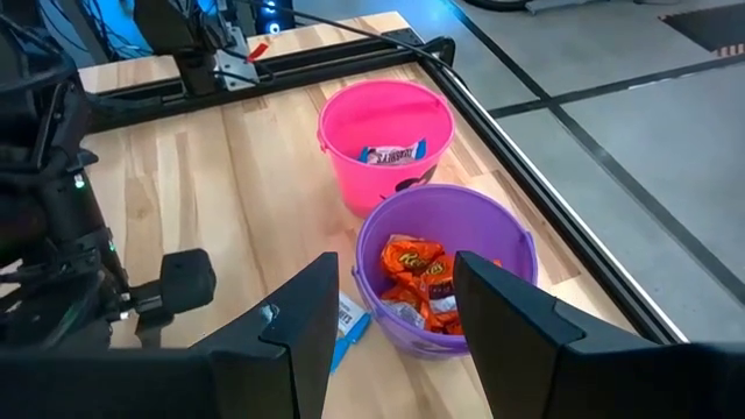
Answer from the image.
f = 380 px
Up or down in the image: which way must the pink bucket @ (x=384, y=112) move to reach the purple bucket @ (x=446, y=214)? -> Down.
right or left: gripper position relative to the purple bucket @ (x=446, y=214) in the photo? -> Left.
